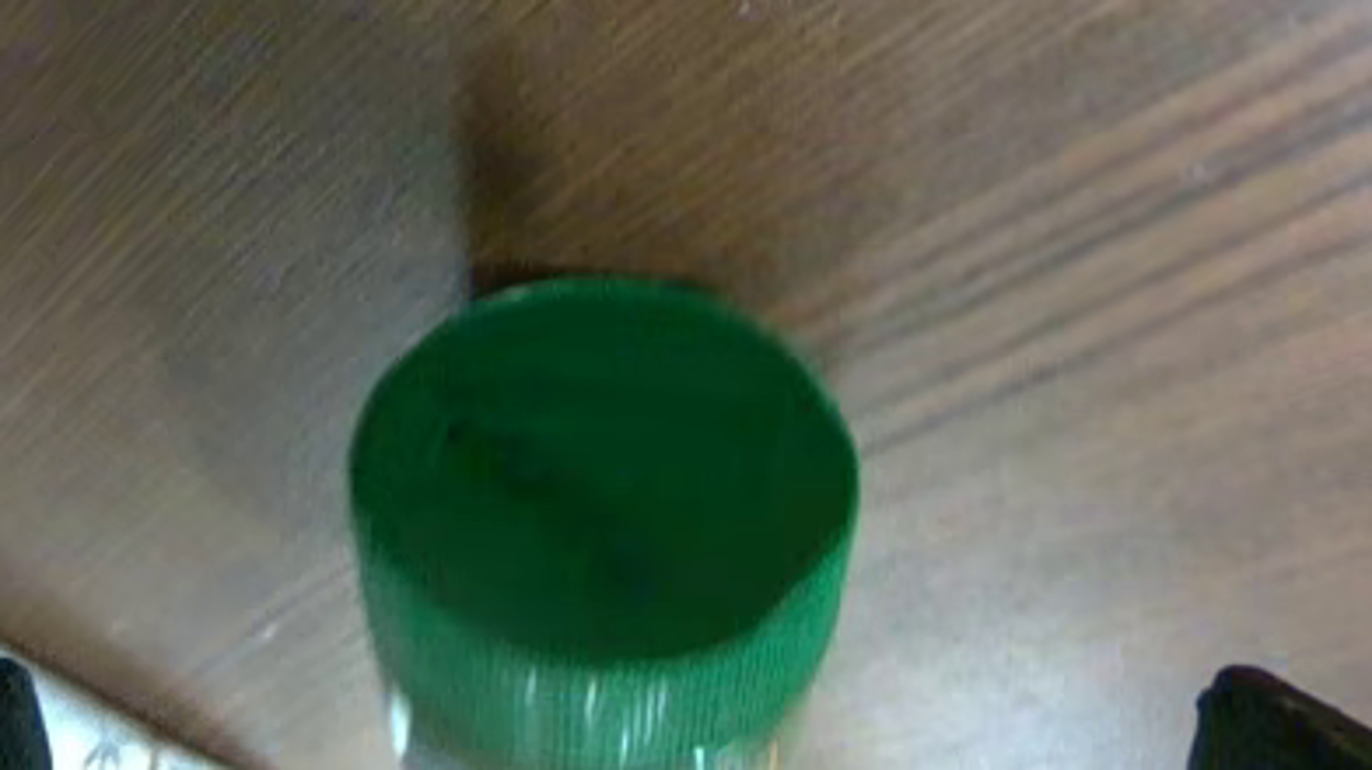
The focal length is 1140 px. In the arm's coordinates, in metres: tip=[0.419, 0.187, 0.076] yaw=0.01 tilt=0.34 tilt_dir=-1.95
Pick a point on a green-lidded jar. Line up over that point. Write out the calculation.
Green-lidded jar: pixel (603, 453)
Where the gripper would land: (690, 164)
Error right in the picture ≈ -0.007 m
Error up in the picture ≈ -0.020 m
Picture right, in the arm's axes = (cos(yaw), sin(yaw)) = (cos(0.01), sin(0.01)) = (1.000, 0.010)
Picture up, in the arm's axes = (-sin(yaw), cos(yaw)) = (-0.010, 1.000)
Move = error right × picture right + error up × picture up = -0.007 × (1.000, 0.010) + (-0.020) × (-0.010, 1.000) = (-0.007, -0.020) m
New position = tip + move = (0.419, 0.187) + (-0.007, -0.020) = (0.412, 0.167) m
Length of the move = √((-0.007)² + (-0.020)²) = 0.021 m
Lined up before the move (within 0.02 m)? 0.021 ≥ 0.02, so no
